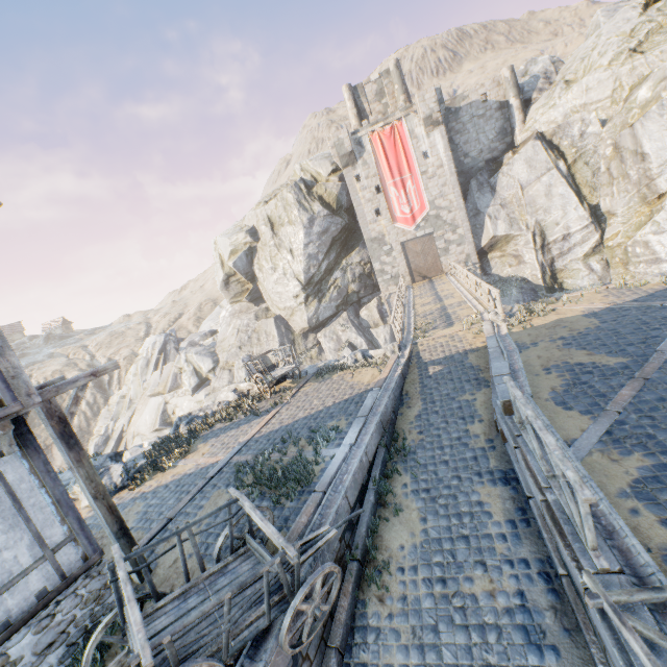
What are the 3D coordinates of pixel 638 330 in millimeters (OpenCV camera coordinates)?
(8384, -72, 9172)

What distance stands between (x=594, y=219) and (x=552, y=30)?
80250 mm

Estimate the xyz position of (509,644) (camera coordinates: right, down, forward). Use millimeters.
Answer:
(2695, 4773, 5117)

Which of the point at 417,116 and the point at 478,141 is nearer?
the point at 417,116

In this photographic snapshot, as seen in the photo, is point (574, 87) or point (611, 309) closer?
point (611, 309)

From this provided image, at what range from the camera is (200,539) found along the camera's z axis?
23.2ft

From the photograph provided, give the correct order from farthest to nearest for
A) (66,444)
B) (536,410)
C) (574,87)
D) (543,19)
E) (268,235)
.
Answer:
(543,19) > (268,235) > (574,87) > (536,410) > (66,444)

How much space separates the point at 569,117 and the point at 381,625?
34.5 meters

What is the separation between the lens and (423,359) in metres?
13.2

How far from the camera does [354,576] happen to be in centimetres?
657

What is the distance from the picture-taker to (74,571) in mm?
5617

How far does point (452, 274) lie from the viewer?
28375 millimetres

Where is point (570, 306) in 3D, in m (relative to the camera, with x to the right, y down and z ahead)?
(8.85, -0.99, 12.45)

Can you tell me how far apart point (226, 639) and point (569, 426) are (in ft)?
21.9

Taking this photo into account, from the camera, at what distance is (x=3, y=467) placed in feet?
16.9

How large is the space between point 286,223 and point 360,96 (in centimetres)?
1427

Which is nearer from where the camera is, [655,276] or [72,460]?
[72,460]

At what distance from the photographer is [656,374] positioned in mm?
7141

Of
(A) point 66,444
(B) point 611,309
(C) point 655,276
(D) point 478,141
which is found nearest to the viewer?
(A) point 66,444

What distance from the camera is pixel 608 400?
6.87m

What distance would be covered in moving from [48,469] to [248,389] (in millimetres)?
10160

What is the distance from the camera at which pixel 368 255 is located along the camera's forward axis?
109ft

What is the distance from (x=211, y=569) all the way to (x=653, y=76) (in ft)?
110
